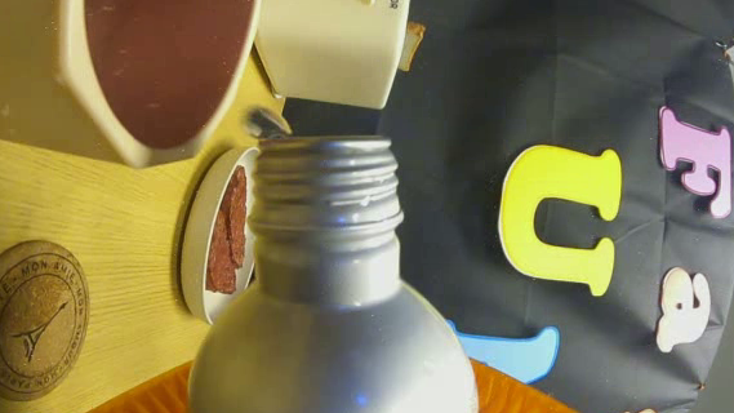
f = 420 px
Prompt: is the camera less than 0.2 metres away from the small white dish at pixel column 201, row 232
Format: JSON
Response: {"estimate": false}

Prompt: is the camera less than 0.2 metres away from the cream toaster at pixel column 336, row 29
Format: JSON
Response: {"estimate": false}

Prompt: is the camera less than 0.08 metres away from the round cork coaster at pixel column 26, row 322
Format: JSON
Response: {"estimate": false}

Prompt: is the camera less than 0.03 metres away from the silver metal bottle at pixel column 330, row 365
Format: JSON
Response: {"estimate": false}

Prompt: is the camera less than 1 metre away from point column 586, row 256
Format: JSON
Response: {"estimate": true}

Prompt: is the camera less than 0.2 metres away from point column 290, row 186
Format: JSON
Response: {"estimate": true}

